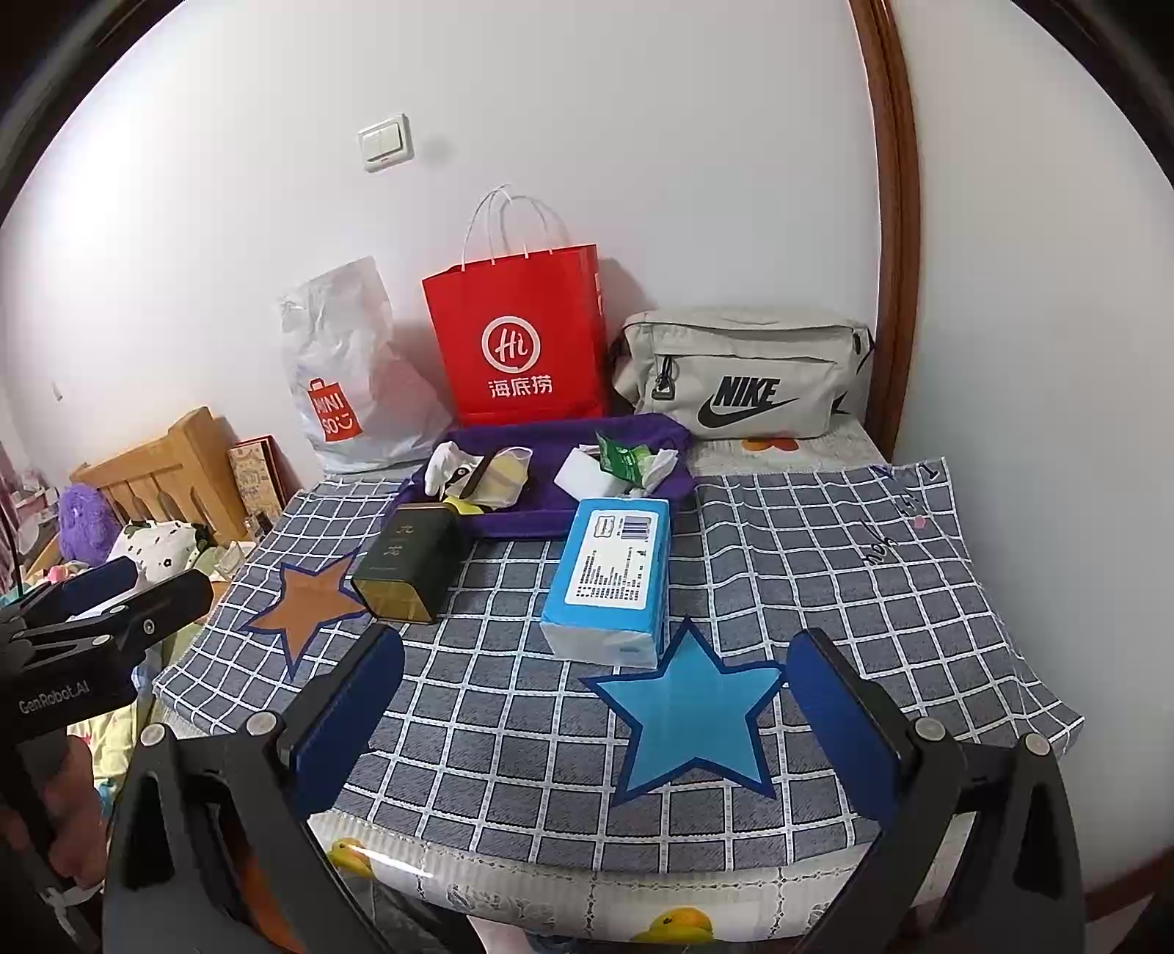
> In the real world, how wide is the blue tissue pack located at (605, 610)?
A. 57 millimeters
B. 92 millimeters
B
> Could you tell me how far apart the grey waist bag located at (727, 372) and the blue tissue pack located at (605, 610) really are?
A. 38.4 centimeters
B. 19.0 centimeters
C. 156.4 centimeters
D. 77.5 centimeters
A
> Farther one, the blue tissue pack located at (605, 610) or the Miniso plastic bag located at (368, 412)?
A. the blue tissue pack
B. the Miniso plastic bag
B
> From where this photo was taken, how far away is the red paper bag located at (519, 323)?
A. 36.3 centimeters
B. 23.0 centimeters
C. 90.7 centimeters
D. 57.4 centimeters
D
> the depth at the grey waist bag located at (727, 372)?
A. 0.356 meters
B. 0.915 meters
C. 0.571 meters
C
